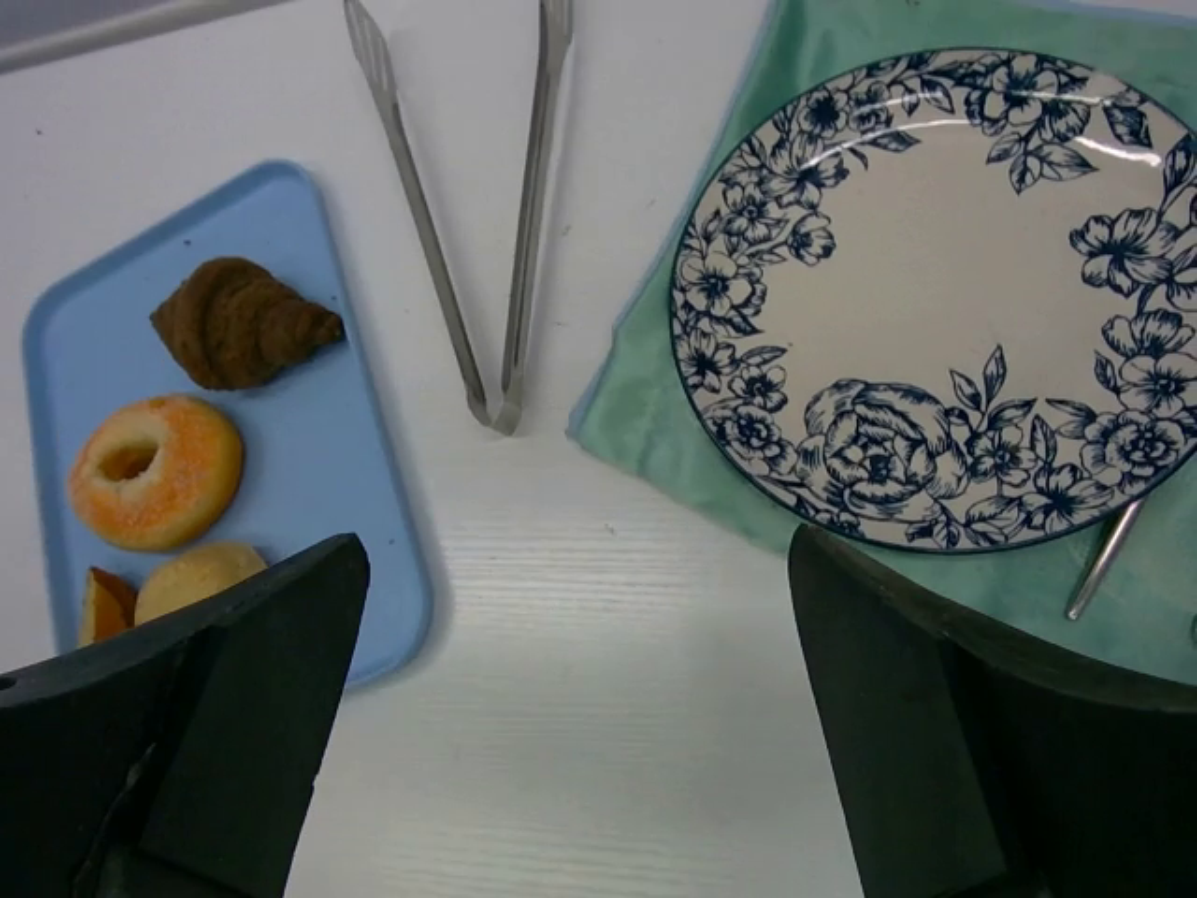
Q: Relative to the photo, should the blue-flowered plate at [932, 317] be pushed down or up so it arrives at the pastry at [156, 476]?
[a] down
[b] up
A: a
Q: Is the gripper opening of 0.2 m too narrow to fit around the pastry?
[a] Yes
[b] No
A: b
Q: If the robot picked up the green cloth at [633, 420], which horizontal direction would it need to carry it to reach the blue-flowered plate at [932, 317]?
[a] right
[b] left
A: a
Q: Find the pastry in the image. Is the blue-flowered plate at [932, 317] to the right or left of it?
[a] right
[b] left
A: a
